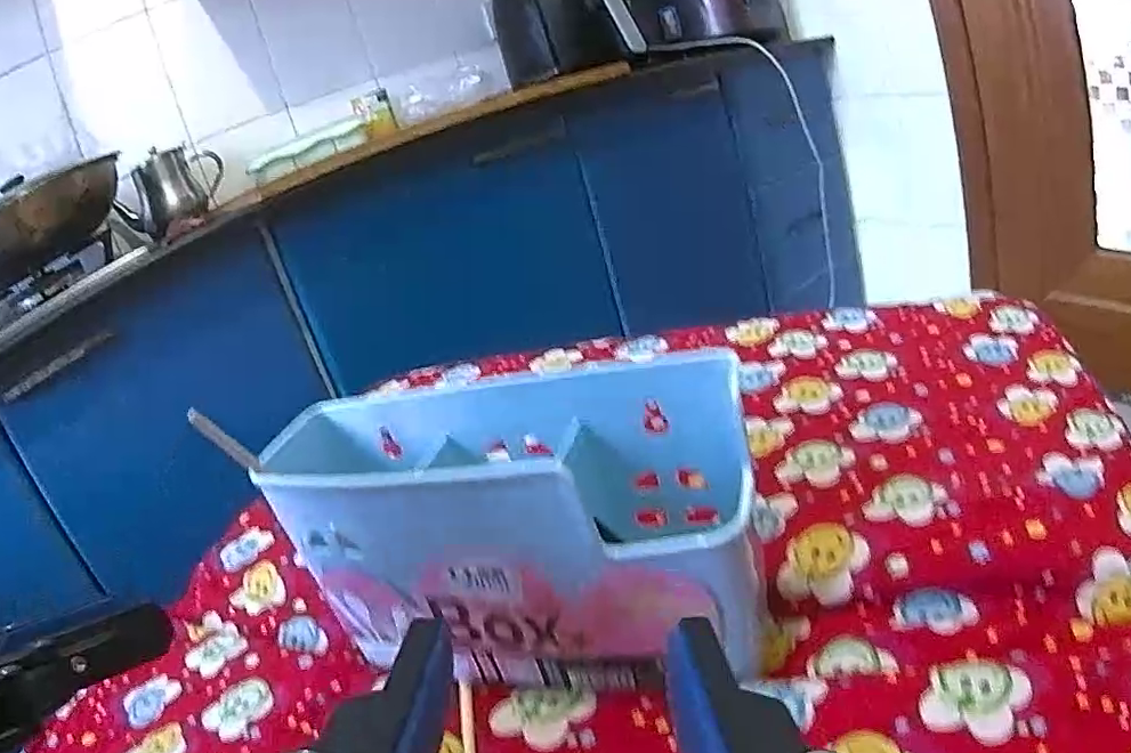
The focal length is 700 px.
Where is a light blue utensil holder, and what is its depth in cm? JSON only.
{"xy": [563, 515], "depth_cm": 21.9}
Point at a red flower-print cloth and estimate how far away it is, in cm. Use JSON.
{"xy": [994, 607], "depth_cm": 24.4}
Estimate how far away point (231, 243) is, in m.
0.71
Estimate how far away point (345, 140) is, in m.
1.13
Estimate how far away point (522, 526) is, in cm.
22.5
